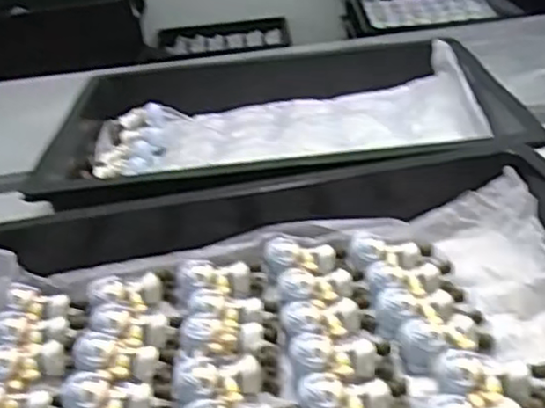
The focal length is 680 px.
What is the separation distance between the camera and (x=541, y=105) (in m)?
0.855

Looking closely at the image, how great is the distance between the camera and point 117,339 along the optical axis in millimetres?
451

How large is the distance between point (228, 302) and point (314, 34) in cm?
194.1

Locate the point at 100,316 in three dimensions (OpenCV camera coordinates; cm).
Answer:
(-11.6, 7.6, 46.2)

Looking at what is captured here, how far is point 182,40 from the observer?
2.267 m

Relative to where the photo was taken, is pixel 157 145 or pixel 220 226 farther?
pixel 157 145

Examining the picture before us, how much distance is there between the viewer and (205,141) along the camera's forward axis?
76.5 centimetres

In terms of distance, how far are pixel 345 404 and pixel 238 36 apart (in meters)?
2.029

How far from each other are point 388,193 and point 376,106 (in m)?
0.226

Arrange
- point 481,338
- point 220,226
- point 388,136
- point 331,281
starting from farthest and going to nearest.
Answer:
point 388,136
point 220,226
point 331,281
point 481,338

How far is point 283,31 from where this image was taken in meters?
2.234

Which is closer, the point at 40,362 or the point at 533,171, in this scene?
the point at 40,362

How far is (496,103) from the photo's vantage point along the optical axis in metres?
0.661

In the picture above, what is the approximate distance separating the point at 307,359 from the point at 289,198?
213mm

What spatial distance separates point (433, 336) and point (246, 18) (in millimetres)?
1998

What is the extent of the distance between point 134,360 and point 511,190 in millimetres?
317

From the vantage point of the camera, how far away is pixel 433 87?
80.2 centimetres

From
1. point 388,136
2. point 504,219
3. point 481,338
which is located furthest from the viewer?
point 388,136

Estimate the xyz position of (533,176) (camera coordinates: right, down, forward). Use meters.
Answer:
(0.201, -0.021, 0.517)

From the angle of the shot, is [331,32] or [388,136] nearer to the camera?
[388,136]

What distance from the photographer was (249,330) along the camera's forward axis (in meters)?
0.439

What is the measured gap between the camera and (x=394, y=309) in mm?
445

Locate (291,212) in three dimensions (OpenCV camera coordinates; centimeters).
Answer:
(1.7, 0.7, 60.1)
